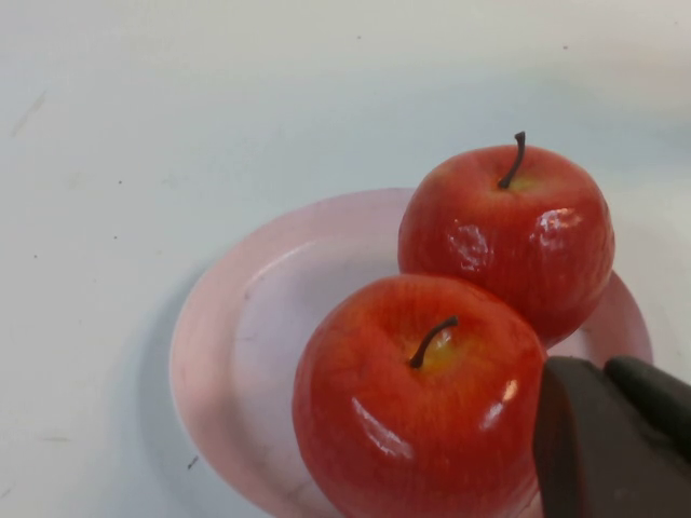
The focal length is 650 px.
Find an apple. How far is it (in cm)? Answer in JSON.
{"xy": [504, 220], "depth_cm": 22.0}
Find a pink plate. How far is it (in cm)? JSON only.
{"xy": [251, 315], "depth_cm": 29.3}
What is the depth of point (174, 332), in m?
0.265
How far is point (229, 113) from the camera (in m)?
0.437
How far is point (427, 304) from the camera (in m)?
0.189
